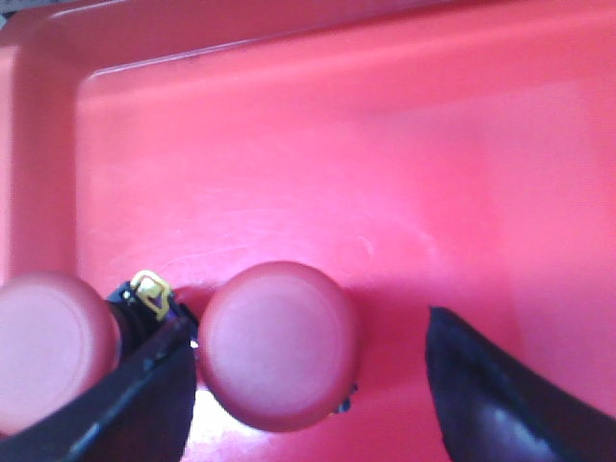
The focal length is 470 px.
Of the point at (336, 449) and the point at (594, 48), the one in front from the camera's view is the point at (336, 449).
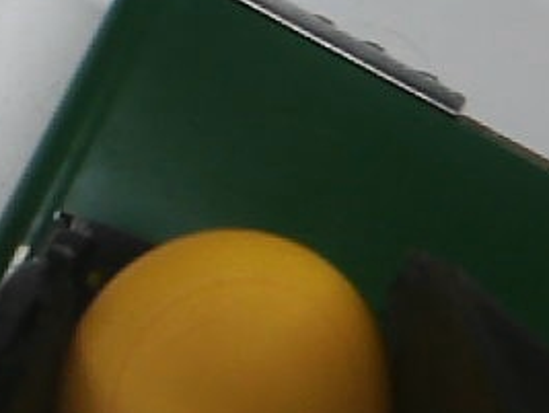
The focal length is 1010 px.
Of the point at (56, 229) and the point at (430, 317), the one in front from the camera's view is the point at (430, 317).
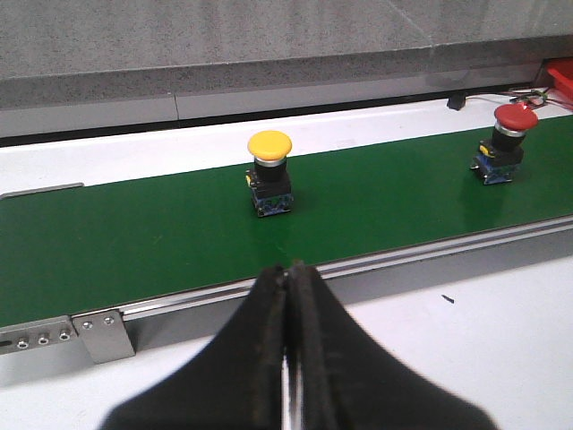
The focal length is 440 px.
Of the point at (320, 381) and the point at (200, 52), the one in front from the camera's view is the point at (320, 381).
